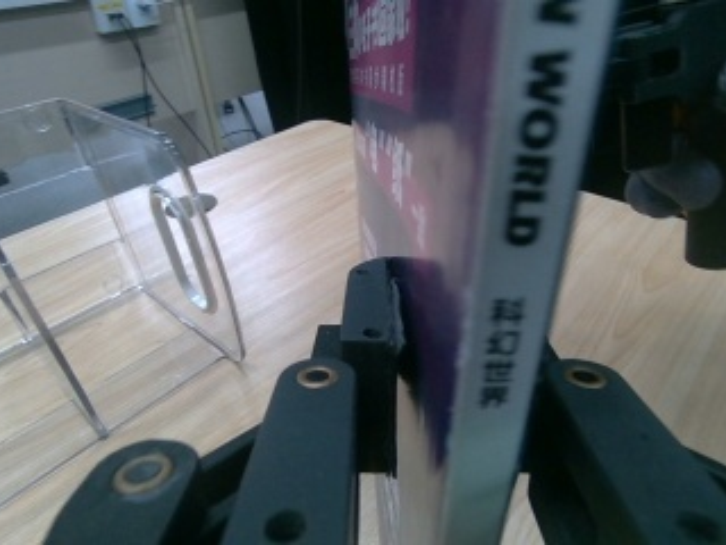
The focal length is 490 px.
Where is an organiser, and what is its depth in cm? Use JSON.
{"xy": [62, 305], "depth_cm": 35.6}
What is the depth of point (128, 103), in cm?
141.1
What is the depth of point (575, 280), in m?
0.354
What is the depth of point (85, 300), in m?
0.358
